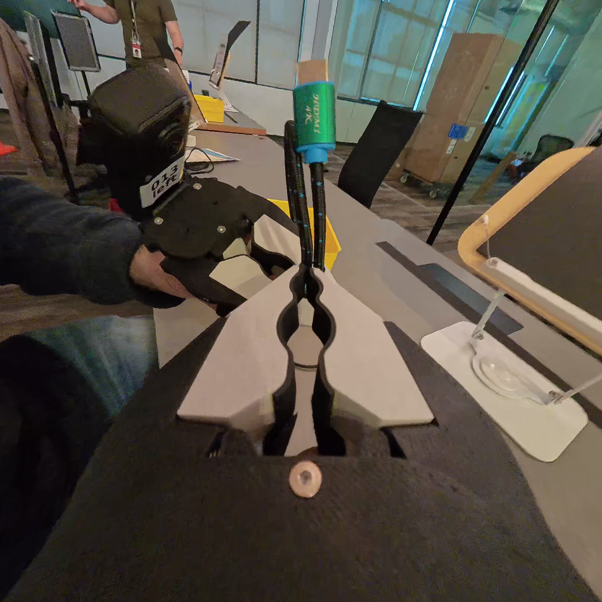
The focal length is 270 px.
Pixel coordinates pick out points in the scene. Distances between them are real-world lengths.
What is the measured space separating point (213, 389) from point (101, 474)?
2.6 cm

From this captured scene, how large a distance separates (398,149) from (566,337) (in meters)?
1.653

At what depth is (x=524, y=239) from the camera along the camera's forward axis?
1.217 feet

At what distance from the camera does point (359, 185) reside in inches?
52.24

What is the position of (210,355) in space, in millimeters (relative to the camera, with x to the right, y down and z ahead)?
(-27, 16, 81)

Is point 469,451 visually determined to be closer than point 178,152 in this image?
Yes

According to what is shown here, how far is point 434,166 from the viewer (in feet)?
11.282

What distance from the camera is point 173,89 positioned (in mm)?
125

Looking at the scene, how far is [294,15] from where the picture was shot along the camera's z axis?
3975 mm

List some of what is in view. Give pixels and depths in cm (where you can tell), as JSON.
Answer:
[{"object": "bundled cable strands", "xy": [297, 200]}, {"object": "black chair", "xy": [375, 155], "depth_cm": 126.8}, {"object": "person", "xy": [141, 21], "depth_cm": 213.7}]

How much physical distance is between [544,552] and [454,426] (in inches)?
0.88

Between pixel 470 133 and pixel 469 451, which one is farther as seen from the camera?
pixel 470 133

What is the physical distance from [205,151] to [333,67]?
4515 millimetres

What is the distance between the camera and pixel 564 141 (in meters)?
4.409

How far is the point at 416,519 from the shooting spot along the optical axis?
0.045 metres

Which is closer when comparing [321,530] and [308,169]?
[321,530]

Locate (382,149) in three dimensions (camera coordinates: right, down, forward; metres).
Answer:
(0.383, -0.708, 1.232)

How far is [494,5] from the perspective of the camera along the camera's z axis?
441.2cm
